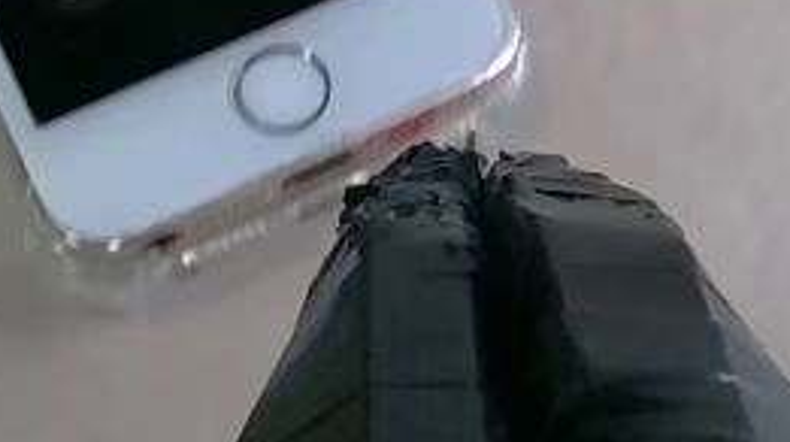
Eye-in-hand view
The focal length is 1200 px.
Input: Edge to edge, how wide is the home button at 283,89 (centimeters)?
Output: 1.1 cm.
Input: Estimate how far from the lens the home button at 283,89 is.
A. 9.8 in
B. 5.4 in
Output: B.
